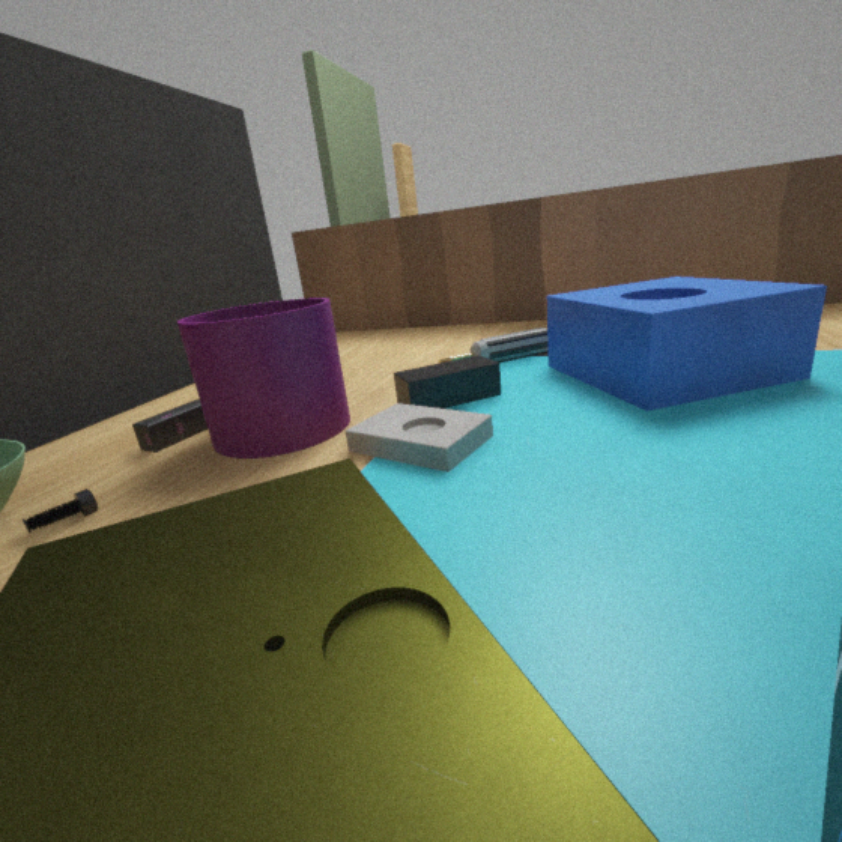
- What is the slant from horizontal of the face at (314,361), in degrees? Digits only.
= 90
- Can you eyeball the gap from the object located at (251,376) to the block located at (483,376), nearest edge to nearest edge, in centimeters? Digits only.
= 4
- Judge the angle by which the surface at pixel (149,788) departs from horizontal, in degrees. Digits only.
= 0
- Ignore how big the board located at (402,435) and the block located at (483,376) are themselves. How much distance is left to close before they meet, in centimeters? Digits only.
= 1
